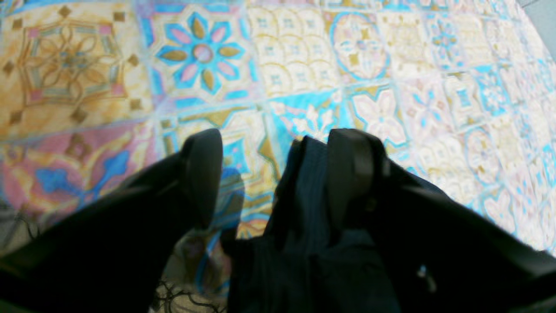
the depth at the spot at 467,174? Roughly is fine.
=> About 0.31m
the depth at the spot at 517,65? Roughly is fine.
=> About 0.45m
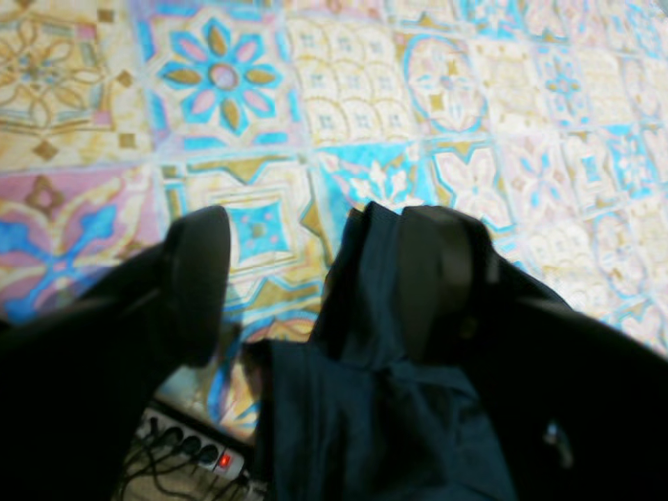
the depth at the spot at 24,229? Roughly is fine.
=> About 0.15m
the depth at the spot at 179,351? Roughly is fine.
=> About 0.08m
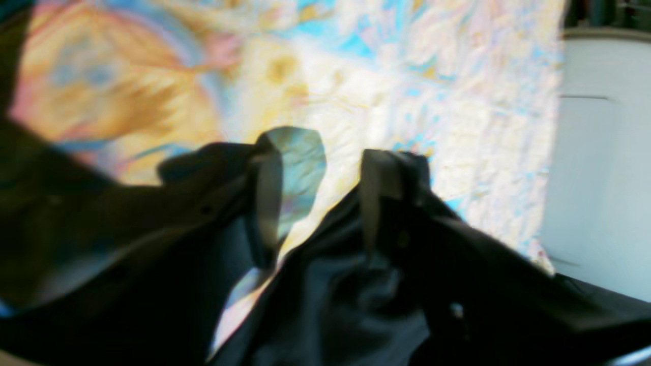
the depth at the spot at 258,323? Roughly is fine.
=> About 0.12m
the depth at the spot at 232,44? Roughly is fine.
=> About 0.09m
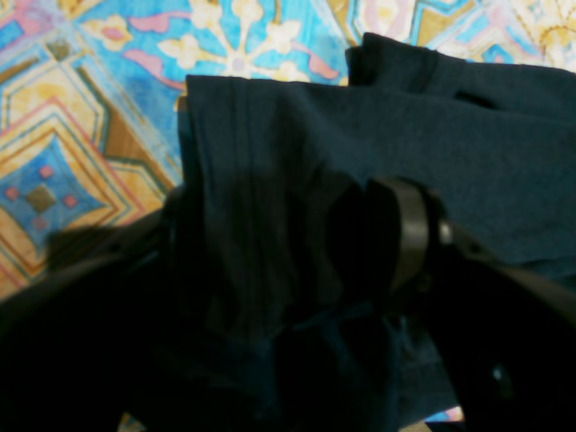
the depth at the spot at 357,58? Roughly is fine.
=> About 0.14m
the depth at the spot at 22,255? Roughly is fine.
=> About 0.12m
